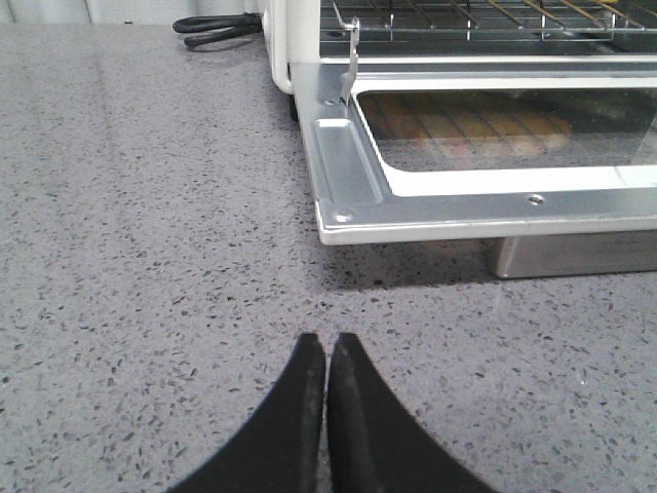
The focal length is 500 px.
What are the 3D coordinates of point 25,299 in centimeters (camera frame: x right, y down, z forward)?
(-11.6, 2.8, 19.6)

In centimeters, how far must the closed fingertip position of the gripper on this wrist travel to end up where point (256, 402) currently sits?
5.2

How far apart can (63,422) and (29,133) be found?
0.758 feet

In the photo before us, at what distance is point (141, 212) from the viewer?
24.5 cm

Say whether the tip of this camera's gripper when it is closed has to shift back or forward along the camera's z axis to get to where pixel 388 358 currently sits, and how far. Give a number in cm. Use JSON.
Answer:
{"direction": "forward", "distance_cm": 5.6}

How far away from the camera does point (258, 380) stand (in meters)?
0.165

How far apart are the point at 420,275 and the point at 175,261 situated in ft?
0.337

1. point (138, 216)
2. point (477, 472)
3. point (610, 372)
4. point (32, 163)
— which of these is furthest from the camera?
point (32, 163)

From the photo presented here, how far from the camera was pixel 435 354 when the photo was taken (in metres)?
0.173

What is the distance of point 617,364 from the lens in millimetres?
170

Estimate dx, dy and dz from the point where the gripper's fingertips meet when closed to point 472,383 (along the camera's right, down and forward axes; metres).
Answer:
(0.047, 0.018, 0.047)

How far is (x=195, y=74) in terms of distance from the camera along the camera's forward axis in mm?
413

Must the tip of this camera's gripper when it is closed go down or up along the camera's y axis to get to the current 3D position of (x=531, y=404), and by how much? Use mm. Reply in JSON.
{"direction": "down", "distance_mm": 22}

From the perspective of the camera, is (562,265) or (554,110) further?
(554,110)

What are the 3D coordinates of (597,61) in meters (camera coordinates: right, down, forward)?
(0.176, -0.108, 0.335)

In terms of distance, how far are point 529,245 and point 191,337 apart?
0.427 feet

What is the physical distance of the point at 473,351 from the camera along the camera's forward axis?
0.174 metres

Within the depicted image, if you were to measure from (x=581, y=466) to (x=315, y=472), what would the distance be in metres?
0.111

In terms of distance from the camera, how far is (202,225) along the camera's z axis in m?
0.236

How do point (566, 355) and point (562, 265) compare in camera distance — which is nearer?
point (566, 355)

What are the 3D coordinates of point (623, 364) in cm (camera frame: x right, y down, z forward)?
(9.8, 4.6, 17.0)

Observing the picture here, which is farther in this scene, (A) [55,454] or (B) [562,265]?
(B) [562,265]

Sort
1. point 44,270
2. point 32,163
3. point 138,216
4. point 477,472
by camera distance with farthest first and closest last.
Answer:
point 32,163 → point 138,216 → point 44,270 → point 477,472

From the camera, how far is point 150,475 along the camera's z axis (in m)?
0.140

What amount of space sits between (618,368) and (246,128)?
0.241 meters

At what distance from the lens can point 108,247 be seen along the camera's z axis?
0.223 metres

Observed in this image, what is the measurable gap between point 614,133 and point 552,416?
0.223 metres
